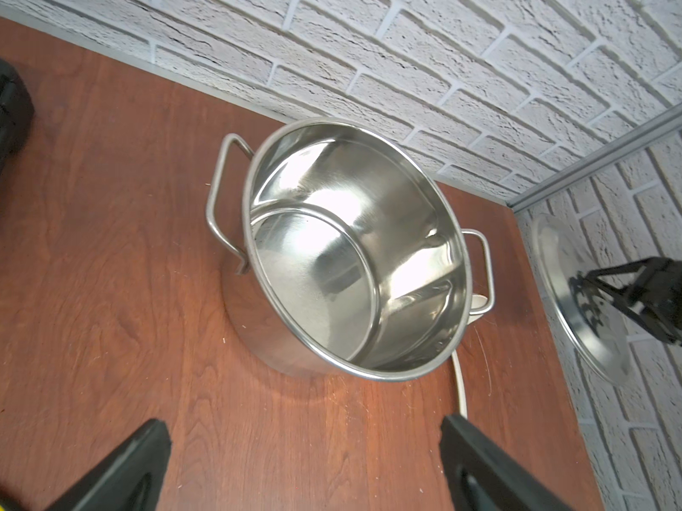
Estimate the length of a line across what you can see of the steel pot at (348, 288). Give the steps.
Physical span: about 25.0 cm
Edge pixels: (325, 118), (375, 379)
Apparent span = sqrt((375 - 325)^2 + (379 - 118)^2) = 266 px
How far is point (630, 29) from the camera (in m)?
0.43
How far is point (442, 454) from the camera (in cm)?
9.5
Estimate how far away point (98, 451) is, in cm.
26.6
